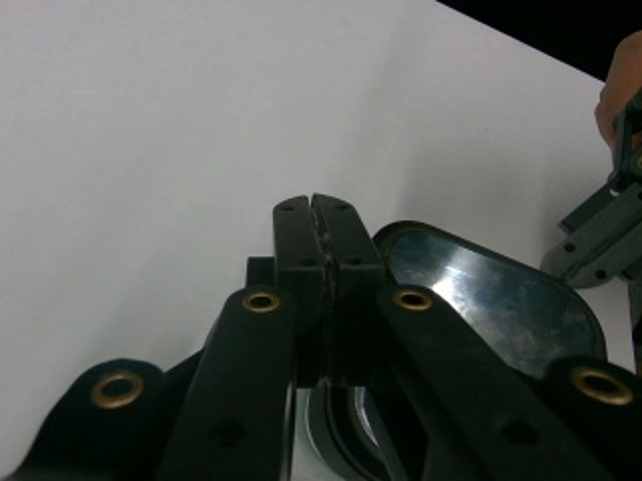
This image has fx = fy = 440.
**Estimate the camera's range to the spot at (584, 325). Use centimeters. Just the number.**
11.8

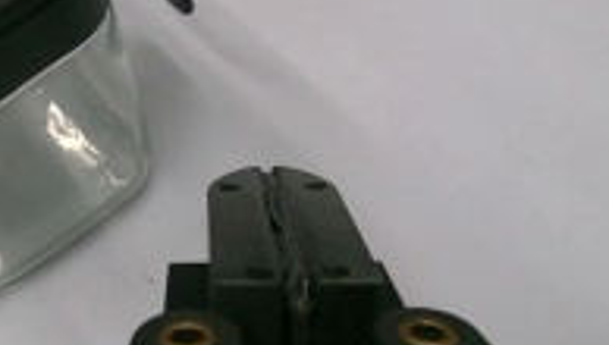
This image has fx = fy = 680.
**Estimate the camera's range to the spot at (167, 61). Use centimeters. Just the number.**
21.6

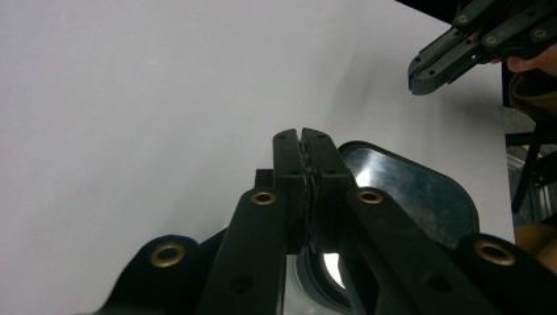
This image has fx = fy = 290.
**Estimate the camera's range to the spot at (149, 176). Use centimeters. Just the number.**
19.3

